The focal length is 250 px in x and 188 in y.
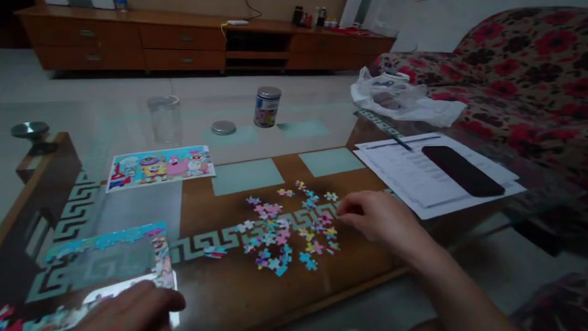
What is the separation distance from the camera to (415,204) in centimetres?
47.4

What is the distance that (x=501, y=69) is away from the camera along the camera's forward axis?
1.178 m

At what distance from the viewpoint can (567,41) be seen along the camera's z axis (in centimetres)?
97.1

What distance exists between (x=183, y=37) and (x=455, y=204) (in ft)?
5.419

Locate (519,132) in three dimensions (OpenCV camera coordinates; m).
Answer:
(0.766, -0.150, 0.859)

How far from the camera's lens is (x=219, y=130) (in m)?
0.556

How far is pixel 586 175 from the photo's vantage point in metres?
0.791

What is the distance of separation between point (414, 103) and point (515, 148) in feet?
1.500

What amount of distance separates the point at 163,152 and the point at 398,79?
63.0 cm

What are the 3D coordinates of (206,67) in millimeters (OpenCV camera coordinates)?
(-591, -850, 1518)

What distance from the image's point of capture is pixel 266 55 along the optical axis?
5.248 ft

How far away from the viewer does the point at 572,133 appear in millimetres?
741

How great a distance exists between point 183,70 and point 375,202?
5.522ft

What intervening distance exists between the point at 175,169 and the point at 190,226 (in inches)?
13.43

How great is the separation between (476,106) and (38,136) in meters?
1.334

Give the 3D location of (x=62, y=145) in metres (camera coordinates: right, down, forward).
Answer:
(-0.539, -0.060, 0.581)

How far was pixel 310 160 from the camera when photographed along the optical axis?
1.727 feet

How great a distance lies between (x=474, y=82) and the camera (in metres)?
1.211
